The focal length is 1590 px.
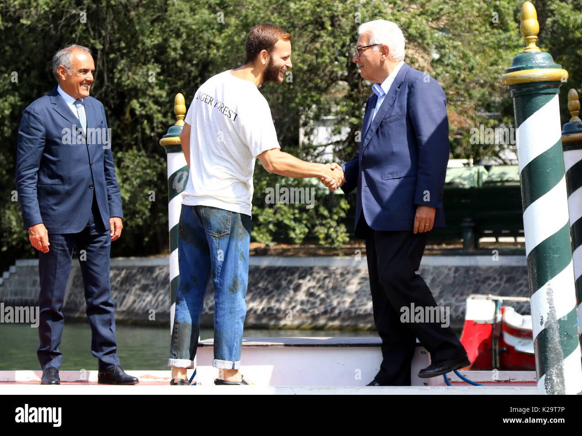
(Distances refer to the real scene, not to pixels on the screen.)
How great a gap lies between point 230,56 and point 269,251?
7295 mm

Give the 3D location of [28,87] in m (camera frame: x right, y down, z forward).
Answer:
(-6.61, -3.28, 40.06)

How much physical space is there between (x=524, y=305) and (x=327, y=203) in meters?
6.31

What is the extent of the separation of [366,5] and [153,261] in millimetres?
10430

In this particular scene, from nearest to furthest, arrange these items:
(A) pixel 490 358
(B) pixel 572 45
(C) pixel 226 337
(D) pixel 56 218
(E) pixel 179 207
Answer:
1. (C) pixel 226 337
2. (D) pixel 56 218
3. (E) pixel 179 207
4. (A) pixel 490 358
5. (B) pixel 572 45

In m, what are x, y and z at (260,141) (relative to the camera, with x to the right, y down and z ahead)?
(-0.15, -0.39, 8.13)

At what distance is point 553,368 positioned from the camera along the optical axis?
7.09m

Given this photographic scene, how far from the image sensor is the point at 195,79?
4037cm

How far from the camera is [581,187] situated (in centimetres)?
1274

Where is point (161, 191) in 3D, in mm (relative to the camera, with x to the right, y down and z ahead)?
(-3400, -711, 41966)

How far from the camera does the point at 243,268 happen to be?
328 inches

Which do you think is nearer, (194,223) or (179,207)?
(194,223)

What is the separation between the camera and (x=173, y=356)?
8531 mm

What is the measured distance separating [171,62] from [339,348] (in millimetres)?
31117

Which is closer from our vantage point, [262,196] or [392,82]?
[392,82]

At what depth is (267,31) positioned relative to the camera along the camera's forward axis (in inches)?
332

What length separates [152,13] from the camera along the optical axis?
3915cm

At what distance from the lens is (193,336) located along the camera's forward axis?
8.59 metres

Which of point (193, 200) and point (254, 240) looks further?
point (254, 240)

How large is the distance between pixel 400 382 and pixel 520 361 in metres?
10.2

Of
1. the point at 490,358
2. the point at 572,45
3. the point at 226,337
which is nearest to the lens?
the point at 226,337

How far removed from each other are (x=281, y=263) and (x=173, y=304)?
25.1 meters

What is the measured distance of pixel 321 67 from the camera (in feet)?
113
